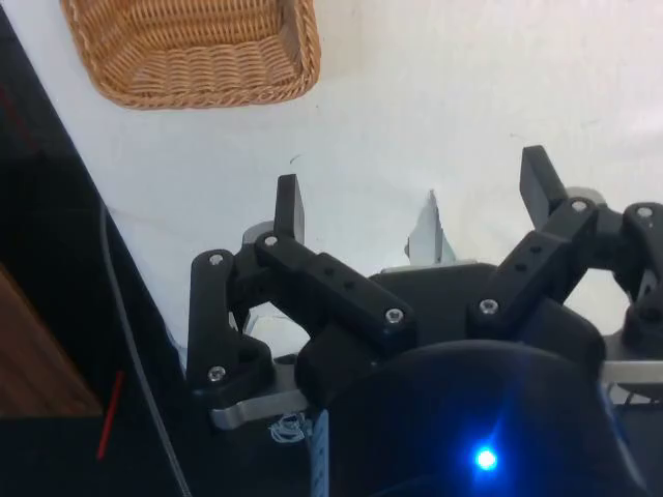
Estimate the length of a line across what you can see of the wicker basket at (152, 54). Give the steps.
Actual size: about 19.2 cm
Edge pixels: (80, 54), (319, 54)
Size in the image = 319 - 80 = 239 px
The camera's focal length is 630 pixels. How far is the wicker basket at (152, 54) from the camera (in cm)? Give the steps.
Distance from the camera = focal length * actual size / size in the image = 630 * 19.2 / 239 = 50.6 cm
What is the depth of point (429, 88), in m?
0.603
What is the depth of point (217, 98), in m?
0.538
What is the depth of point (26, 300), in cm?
88.0
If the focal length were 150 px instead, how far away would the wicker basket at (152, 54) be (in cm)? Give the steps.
Distance from the camera = focal length * actual size / size in the image = 150 * 19.2 / 239 = 12.1 cm
